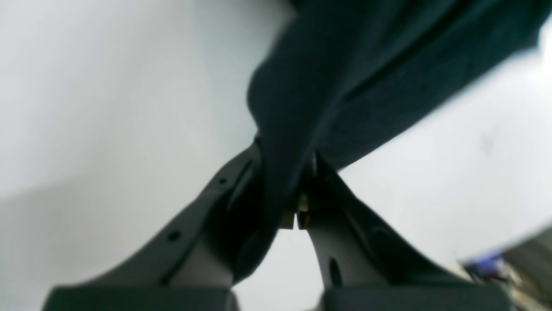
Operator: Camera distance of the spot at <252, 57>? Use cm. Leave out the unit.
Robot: 14.7
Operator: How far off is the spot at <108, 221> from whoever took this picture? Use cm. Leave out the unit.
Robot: 16.6
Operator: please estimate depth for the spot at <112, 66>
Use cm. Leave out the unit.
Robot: 14.2
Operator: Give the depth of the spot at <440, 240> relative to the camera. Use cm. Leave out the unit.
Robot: 19.6
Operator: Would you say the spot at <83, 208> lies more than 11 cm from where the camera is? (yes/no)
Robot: Yes
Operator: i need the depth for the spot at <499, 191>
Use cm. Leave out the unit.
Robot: 18.9
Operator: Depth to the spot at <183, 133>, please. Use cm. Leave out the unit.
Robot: 15.6
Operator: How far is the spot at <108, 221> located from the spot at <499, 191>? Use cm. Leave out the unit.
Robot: 30.4
